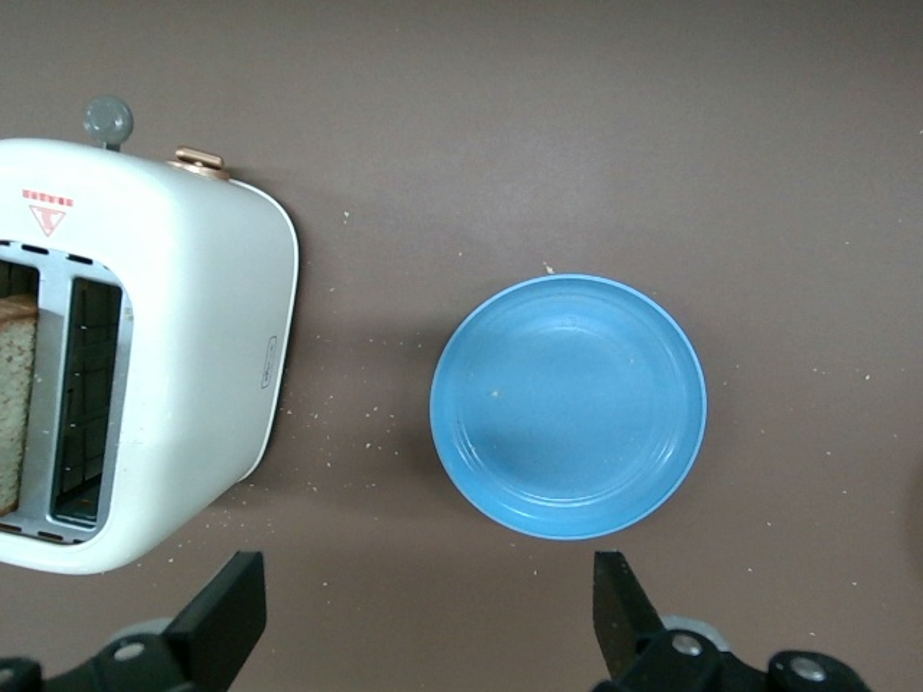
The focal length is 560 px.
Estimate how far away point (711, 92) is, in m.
0.39
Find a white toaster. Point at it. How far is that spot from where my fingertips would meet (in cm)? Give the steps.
Where the fingertips would meet: at (431, 564), depth ≈ 16.4 cm
White toaster: at (159, 267), depth ≈ 26.6 cm
Ahead = object depth - fingertip depth = 26.6 - 16.4 = 10.2 cm
Right of the fingertips ≈ -13.7 cm
Down from the fingertips ≈ -10.3 cm
Distance = √(ahead² + right² + down²) = √(10.2² + (-13.7)² + (-10.3)²) = 19.9 cm
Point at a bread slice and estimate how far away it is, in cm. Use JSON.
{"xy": [18, 310], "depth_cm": 26.6}
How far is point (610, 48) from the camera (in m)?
0.39
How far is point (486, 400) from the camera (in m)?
0.42
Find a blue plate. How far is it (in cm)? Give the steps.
Position in the image: (568, 395)
Edges: (445, 468), (689, 346)
Apparent size = √((689 - 445)² + (468 - 346)²) = 273 px
True size ≈ 19.7 cm
Distance from the camera = focal length · true size / apparent size = 560 · 19.7 / 273 = 40.4 cm
